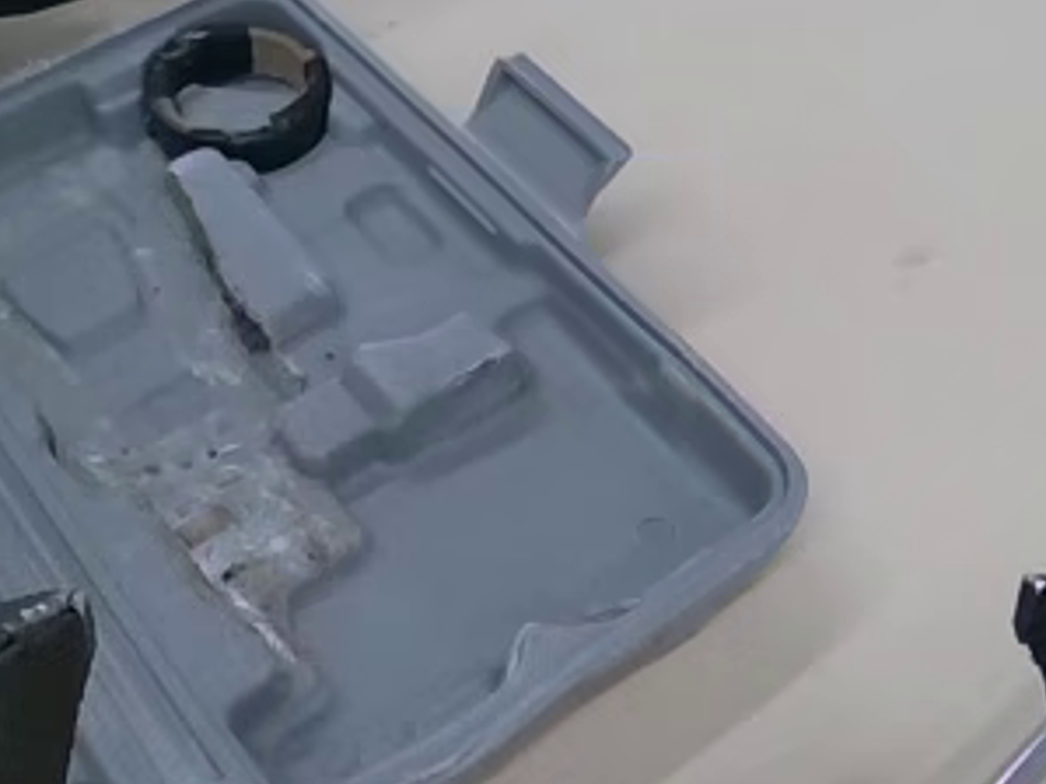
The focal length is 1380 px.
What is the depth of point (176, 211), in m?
0.313
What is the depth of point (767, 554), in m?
0.242
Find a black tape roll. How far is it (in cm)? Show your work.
Location: (211, 57)
Endpoints: (145, 98), (330, 98)
Size in the image = 330 - 145 = 185 px
Real size ≈ 4.3 cm
Depth = focal length * real size / size in the image = 1380 * 4.3 / 185 = 32.1 cm
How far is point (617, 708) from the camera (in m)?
0.248
